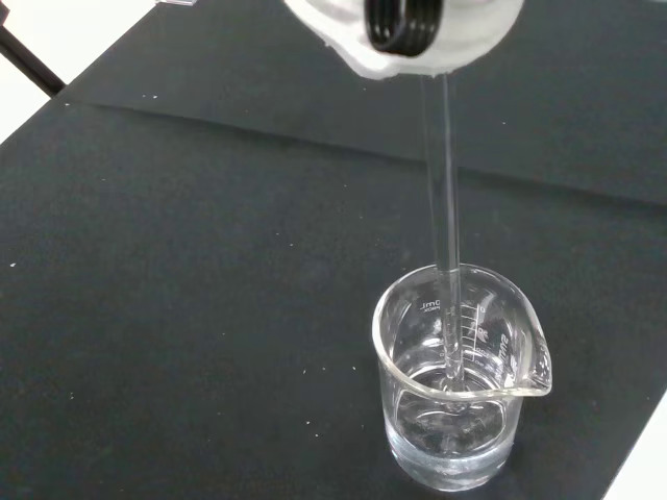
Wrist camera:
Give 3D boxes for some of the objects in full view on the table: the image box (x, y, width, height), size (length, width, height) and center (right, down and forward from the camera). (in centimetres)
1. clear glass beaker: [372, 265, 179, 227]; [6.6, 6.6, 10.0]; [5.5, 6.4, 29.9] cm

